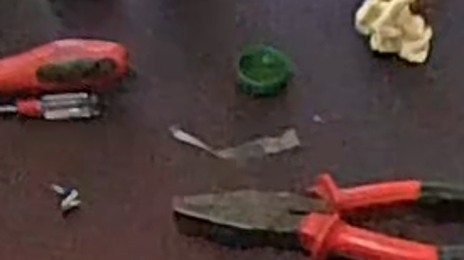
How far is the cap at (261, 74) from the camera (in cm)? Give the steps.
Edges: (236, 71), (292, 71)
Real span ≈ 3.5 cm
Span in the image = 292 - 236 = 56 px
Focal length ≈ 1000 px
Depth = focal length × real span / span in the image = 1000 × 3.5 / 56 = 62.5 cm
